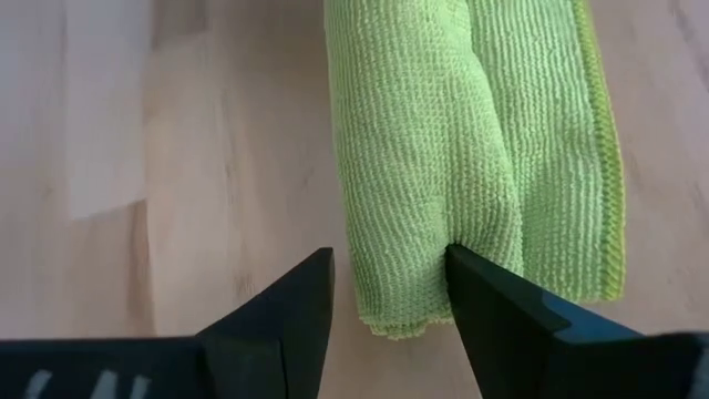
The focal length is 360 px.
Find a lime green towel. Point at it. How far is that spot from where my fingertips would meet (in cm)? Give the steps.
Where the fingertips would meet: pixel (391, 262), depth ≈ 10.9 cm
Lime green towel: pixel (476, 142), depth ≈ 10.0 cm
Ahead = object depth - fingertip depth = 10.0 - 10.9 = -0.9 cm
Right of the fingertips ≈ 2.3 cm
Down from the fingertips ≈ -3.5 cm
Total distance = √(ahead² + right² + down²) = √((-0.9)² + 2.3² + (-3.5)²) = 4.3 cm
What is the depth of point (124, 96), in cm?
15.1
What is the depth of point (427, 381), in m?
0.105
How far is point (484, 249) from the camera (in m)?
0.102
